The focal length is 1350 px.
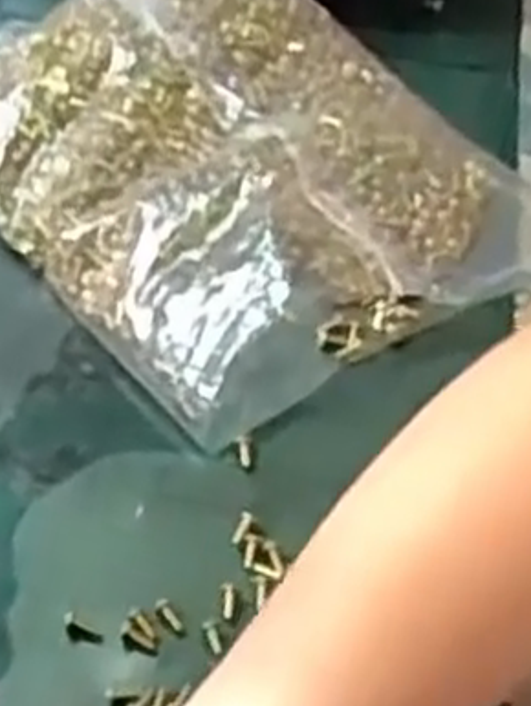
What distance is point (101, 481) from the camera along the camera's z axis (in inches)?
19.60

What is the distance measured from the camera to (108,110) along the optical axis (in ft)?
1.933

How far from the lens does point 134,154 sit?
58.2 centimetres

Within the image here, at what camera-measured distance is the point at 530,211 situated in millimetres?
602

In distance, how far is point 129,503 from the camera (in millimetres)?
492

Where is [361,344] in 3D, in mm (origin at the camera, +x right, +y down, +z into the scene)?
(38, -3, 541)

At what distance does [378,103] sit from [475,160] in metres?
0.053

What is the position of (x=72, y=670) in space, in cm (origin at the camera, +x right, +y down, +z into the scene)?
(-6.5, 10.6, 44.9)

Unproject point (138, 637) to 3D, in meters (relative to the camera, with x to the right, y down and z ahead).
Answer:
(-0.043, 0.096, 0.453)

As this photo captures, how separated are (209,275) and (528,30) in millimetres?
262

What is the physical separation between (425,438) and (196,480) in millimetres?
123

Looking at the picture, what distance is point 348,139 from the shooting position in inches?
23.86

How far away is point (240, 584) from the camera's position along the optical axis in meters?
0.468

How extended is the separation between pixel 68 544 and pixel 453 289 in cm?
18.7

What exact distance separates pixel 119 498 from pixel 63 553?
31 mm

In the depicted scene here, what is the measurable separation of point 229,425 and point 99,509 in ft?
0.196

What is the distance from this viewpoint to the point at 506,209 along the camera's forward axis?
0.602m

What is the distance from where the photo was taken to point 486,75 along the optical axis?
0.671m

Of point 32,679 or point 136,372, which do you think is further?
point 136,372
